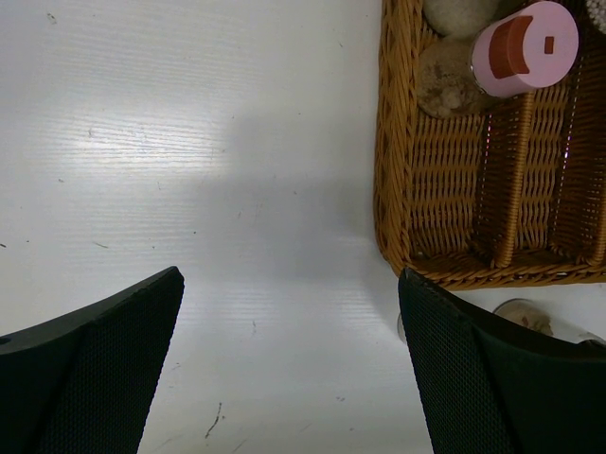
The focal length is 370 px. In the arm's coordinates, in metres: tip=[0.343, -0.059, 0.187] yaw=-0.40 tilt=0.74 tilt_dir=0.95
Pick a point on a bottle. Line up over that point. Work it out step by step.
Bottle: pixel (525, 52)
Where the gripper would land: (257, 216)
Gap right in the image: about 0.145 m
Gap up in the image: about 0.107 m
Image right, in the arm's axes = (cos(yaw), sin(yaw)) = (cos(-0.40), sin(-0.40)) = (0.921, -0.389)
Image up, in the arm's axes = (-sin(yaw), cos(yaw)) = (0.389, 0.921)
Move = gap right * image right + gap up * image up = 0.145 * (0.921, -0.389) + 0.107 * (0.389, 0.921) = (0.175, 0.042) m
Goal = tip + move = (0.343, -0.059) + (0.175, 0.042) = (0.518, -0.017) m
Distance to move = sqrt(0.175^2 + 0.042^2) = 0.180 m
Lined up to begin with (within 0.02 m)? 0.180 >= 0.02, so no
